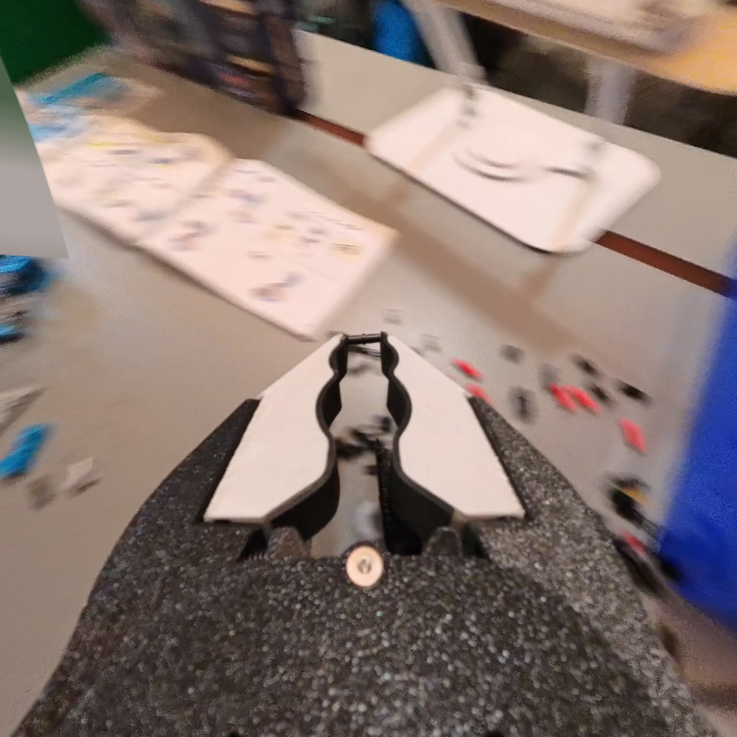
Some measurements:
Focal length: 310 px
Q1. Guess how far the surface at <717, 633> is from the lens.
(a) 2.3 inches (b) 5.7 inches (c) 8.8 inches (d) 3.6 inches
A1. b

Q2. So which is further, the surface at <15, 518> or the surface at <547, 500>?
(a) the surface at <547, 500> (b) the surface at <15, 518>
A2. b

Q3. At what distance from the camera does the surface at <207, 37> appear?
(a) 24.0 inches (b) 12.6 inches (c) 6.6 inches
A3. b

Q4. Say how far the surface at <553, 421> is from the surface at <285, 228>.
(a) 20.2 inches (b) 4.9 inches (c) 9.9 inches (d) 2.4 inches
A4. c

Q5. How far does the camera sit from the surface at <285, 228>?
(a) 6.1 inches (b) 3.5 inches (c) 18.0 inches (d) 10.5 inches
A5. d

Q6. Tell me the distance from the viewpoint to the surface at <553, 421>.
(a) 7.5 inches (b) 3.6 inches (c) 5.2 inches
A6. a

